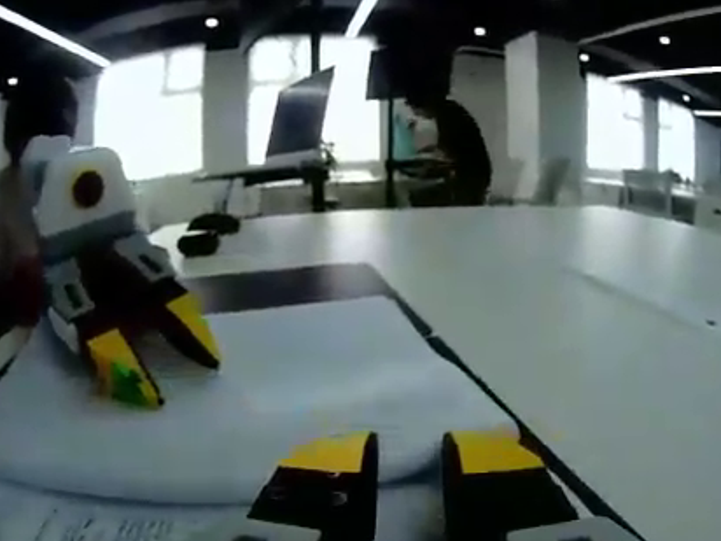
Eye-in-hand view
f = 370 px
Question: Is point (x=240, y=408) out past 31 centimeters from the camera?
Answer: No.

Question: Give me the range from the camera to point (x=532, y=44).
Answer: 340.8 centimeters.

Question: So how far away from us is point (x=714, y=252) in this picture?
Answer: 39.4 centimeters.

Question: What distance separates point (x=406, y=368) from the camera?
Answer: 19.1 centimeters.

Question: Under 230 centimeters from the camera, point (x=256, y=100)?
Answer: No.

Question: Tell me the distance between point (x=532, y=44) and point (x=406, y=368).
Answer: 463.2 centimeters.

